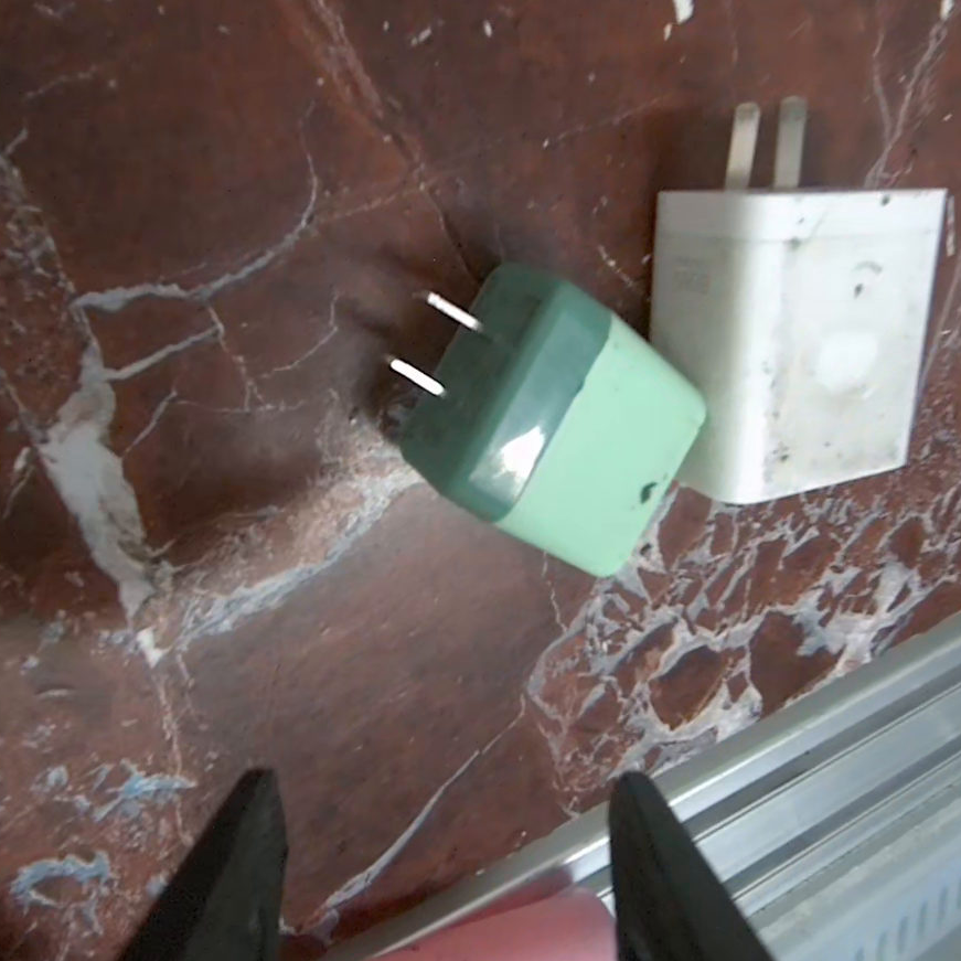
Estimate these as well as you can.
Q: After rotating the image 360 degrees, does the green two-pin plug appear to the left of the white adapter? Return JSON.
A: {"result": "yes"}
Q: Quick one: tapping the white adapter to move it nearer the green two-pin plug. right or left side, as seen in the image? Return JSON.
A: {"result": "right"}
